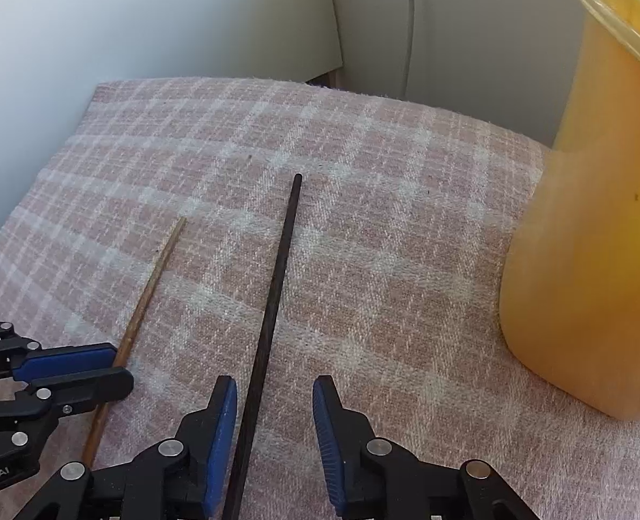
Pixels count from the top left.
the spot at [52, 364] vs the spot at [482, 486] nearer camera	spot at [482, 486]
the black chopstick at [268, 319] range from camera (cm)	14.3
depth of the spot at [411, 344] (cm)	13.4
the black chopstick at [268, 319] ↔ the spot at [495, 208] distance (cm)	13.3
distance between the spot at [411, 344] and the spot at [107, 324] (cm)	15.8
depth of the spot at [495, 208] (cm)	16.3
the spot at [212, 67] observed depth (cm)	35.6
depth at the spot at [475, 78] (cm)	28.7
